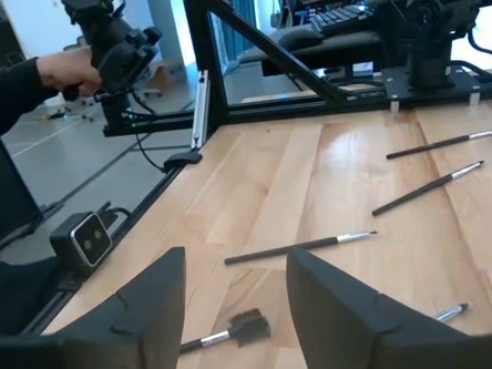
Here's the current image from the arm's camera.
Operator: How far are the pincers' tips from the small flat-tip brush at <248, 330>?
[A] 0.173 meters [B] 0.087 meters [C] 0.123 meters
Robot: [A]
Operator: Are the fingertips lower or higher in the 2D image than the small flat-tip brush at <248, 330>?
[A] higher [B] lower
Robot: [A]
